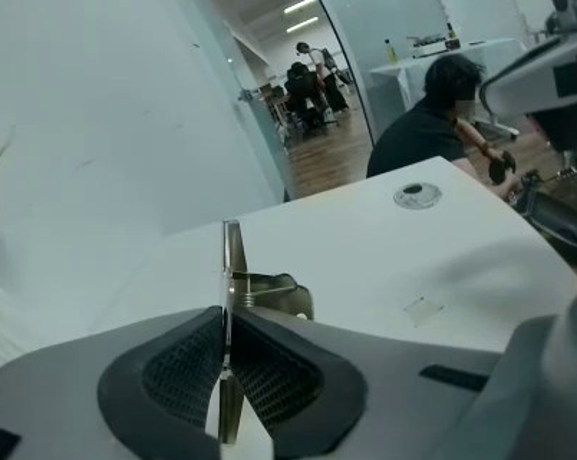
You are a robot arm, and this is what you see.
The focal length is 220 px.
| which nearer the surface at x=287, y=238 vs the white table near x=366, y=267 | white table near x=366, y=267 |
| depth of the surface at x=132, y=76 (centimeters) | 42.3 |
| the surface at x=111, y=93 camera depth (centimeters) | 34.8 |
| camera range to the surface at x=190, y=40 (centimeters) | 83.7 |
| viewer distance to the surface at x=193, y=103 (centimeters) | 74.7 |
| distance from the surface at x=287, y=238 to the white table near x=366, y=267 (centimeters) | 12.6 |
